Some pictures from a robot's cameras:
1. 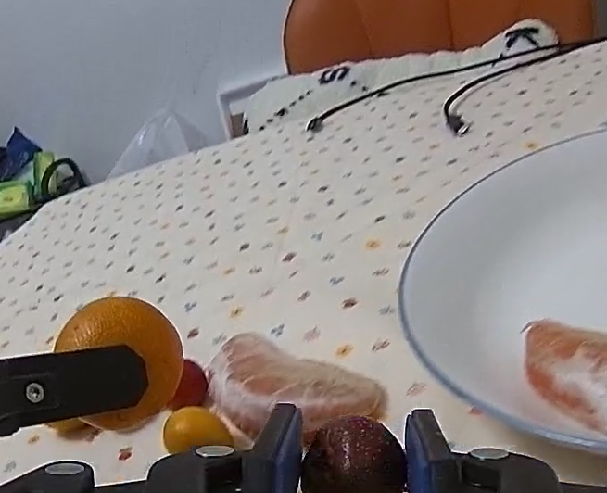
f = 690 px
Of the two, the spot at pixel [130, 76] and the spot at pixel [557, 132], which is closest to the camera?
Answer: the spot at pixel [557, 132]
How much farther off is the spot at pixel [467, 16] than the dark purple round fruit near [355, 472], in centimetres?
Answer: around 82.6 centimeters
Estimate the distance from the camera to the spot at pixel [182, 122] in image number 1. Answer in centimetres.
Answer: around 177.1 centimeters
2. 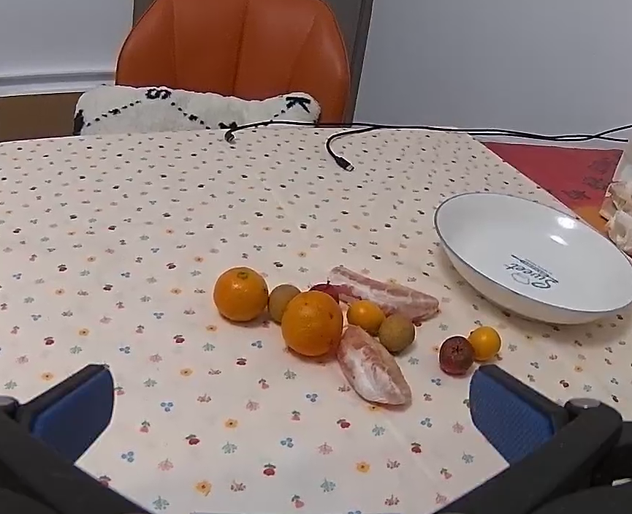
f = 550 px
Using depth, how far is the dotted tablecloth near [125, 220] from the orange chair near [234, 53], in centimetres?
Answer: around 72.9 centimeters
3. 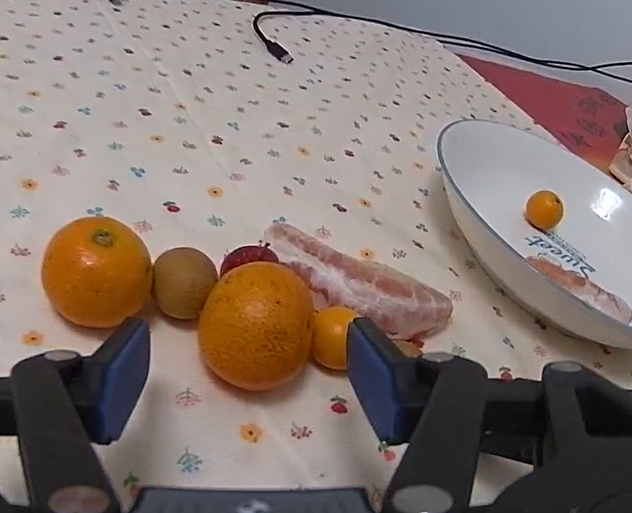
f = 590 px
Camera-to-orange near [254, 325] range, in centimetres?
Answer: around 17.8 centimeters
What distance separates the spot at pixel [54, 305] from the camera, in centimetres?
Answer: around 18.2 centimeters
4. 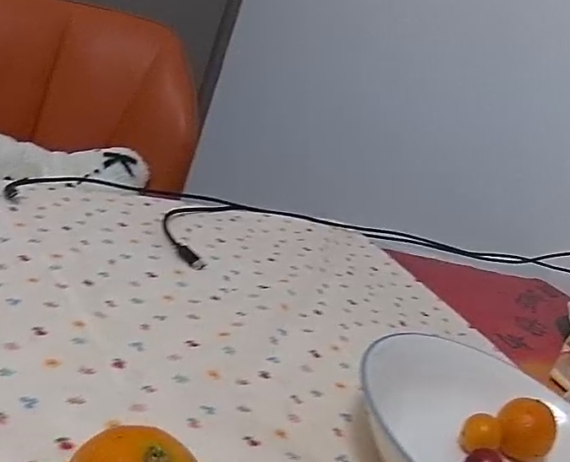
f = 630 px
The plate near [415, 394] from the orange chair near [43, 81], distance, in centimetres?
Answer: around 76.1 centimeters
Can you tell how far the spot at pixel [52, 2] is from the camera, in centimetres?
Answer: around 91.4 centimeters
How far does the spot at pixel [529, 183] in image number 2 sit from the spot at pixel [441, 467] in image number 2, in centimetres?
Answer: around 51.9 centimeters
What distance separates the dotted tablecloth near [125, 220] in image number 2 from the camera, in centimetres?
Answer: around 47.5 centimeters
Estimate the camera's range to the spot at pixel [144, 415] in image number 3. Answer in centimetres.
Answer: around 17.7 centimeters
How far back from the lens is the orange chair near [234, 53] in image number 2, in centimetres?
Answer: around 108.6 centimeters
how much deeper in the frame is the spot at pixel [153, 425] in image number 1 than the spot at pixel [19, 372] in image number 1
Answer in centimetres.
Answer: around 15.0 centimeters
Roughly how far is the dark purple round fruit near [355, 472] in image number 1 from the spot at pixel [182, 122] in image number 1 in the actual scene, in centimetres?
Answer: around 172.1 centimeters
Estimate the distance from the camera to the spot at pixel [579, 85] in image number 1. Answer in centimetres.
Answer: around 48.4 centimeters
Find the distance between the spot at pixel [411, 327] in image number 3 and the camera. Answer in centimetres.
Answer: around 24.2 centimeters
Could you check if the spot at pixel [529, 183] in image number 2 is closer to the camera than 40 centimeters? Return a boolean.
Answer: false
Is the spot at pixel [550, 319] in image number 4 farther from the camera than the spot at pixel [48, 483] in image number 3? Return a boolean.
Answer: true
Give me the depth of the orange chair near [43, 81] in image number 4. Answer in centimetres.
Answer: around 89.4 centimeters
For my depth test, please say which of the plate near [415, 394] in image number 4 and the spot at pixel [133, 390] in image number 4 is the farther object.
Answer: the plate near [415, 394] in image number 4
